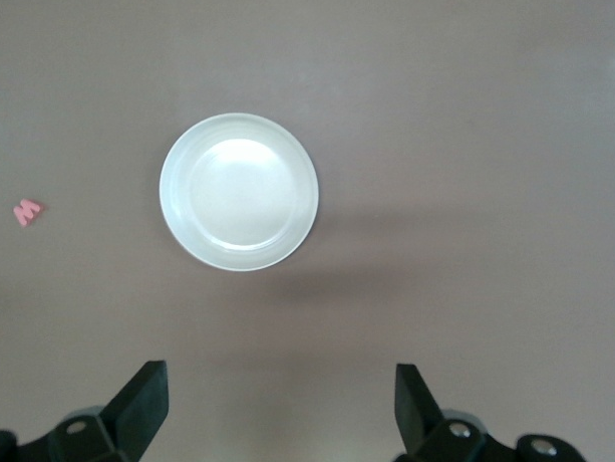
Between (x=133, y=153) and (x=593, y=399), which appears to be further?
(x=593, y=399)

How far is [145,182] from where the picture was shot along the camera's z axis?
50.8cm

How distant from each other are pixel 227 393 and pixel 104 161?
0.364 meters

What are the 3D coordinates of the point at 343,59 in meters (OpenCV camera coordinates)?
(0.045, -0.211, 0.477)

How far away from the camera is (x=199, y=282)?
535 mm

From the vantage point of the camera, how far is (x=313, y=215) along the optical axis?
491 mm

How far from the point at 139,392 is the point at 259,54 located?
442 mm

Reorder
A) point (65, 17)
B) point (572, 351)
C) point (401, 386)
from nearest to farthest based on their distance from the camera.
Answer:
point (401, 386) → point (65, 17) → point (572, 351)

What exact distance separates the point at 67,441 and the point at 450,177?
1.616 ft

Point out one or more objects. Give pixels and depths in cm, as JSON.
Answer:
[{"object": "beige plate", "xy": [239, 191], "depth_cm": 50.6}]

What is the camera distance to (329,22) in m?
0.469

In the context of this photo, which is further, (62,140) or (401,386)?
(62,140)

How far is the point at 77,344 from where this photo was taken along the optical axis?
1.815 ft

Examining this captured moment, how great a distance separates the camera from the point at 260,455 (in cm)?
58.6

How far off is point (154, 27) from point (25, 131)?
0.212 m

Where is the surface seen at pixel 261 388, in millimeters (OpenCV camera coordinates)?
(-67, 229, 565)

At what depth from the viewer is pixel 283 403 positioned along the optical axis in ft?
1.866

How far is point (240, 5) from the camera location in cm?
46.5
